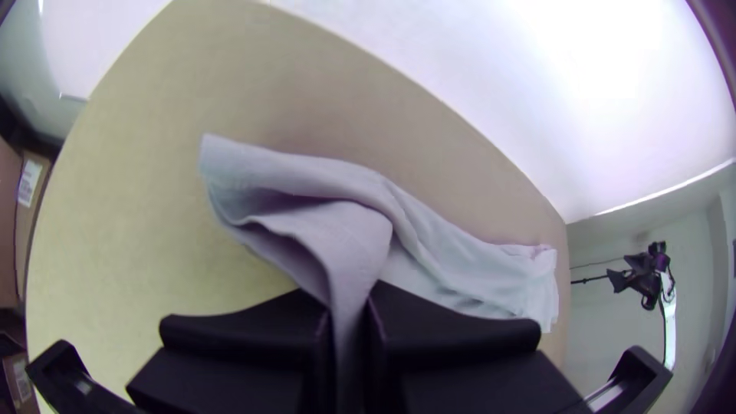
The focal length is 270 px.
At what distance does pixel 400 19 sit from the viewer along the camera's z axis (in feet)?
0.93

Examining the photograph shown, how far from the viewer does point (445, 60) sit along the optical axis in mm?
340

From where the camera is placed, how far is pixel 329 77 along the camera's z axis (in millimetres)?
252

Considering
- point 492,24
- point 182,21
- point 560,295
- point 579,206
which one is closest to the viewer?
point 182,21

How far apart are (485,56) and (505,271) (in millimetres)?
330

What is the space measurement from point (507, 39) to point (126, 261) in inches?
19.24

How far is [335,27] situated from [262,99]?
17.2 centimetres

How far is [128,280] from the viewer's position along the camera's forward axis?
4.72 inches

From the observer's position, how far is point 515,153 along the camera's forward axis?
20.26 inches

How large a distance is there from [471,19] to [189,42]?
33.9 centimetres

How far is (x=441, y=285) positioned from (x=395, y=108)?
8.31 inches

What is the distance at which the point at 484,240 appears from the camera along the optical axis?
34.8 centimetres

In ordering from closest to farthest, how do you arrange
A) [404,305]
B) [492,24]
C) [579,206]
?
[404,305]
[492,24]
[579,206]

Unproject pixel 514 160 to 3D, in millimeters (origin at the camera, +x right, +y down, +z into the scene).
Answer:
(374, -113, 515)

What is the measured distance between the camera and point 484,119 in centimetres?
44.1

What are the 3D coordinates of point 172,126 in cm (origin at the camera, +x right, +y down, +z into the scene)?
(-13.2, -6.2, 15.7)

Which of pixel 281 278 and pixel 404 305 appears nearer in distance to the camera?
pixel 404 305

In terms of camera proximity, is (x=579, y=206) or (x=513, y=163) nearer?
(x=513, y=163)

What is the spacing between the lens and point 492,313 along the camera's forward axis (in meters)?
0.31

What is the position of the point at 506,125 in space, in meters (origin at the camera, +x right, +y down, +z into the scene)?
(0.317, -0.174, 0.455)

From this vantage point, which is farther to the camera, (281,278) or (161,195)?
(281,278)

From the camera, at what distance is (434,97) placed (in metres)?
0.36

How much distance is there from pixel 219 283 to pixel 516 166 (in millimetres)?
602
